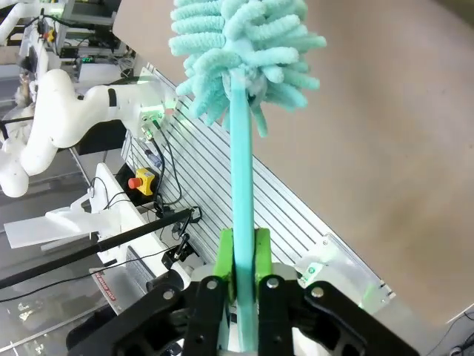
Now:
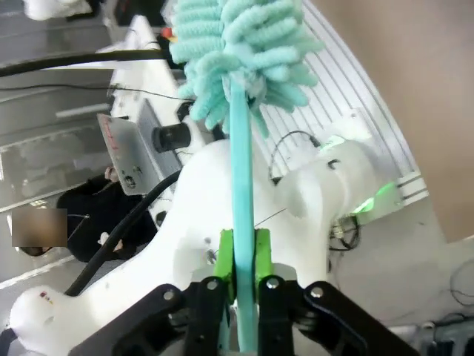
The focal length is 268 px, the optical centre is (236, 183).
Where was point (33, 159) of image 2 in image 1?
[28, 294]
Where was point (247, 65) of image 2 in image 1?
moved
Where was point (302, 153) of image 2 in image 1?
hidden
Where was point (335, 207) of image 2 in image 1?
hidden
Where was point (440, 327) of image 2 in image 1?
[465, 349]
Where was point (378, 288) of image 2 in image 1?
hidden
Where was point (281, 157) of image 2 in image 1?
hidden
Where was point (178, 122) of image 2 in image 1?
[167, 268]
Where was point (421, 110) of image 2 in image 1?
[383, 244]
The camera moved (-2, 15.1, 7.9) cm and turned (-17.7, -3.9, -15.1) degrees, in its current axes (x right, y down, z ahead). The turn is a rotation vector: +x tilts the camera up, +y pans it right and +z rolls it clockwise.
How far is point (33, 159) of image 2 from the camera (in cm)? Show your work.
In image 1: (28, 294)
Lens distortion: too large to triangulate
Depth by eye: about 222.4 cm
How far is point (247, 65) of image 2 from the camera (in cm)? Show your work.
In image 1: it moved, so can't triangulate
Depth by eye: about 12.0 cm
